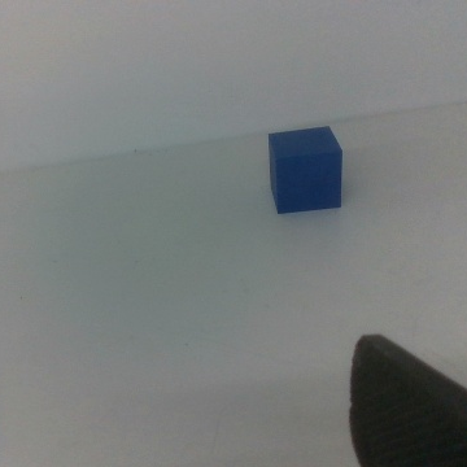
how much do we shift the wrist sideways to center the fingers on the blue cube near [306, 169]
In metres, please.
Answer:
0.113 to the right
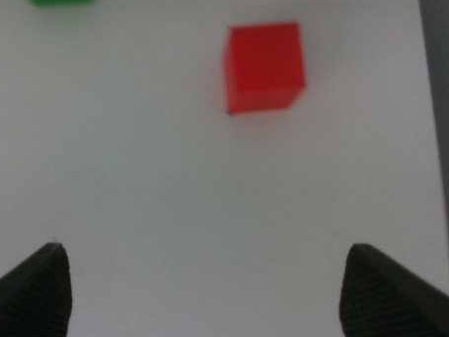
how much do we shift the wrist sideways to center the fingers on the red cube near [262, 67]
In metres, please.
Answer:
0.048 to the right
